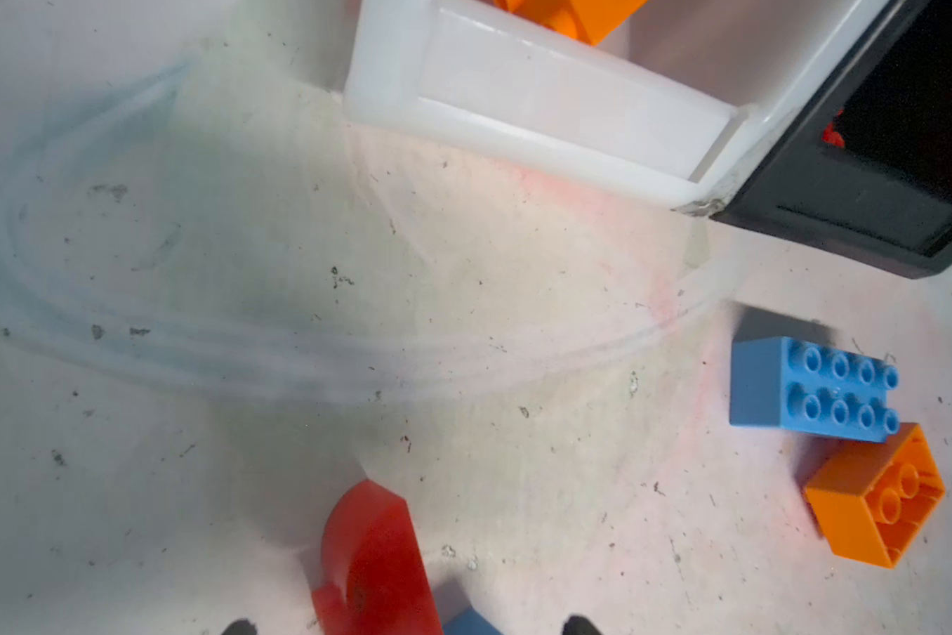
Query: Where does the blue lego seen at x=813, y=388 sit laterally compared with the fingertips? Roughly is fine. Spell it out.
Result: Fifteen centimetres to the right
Query: How far is the orange brick seen at x=874, y=494 laterally from where the fingertips are? Roughly is fine. Spell it out.
Result: Eighteen centimetres to the right
Query: fingers to the red lego seen at x=373, y=599 how far
Roughly is fine. Spell it out.
Result: One centimetre
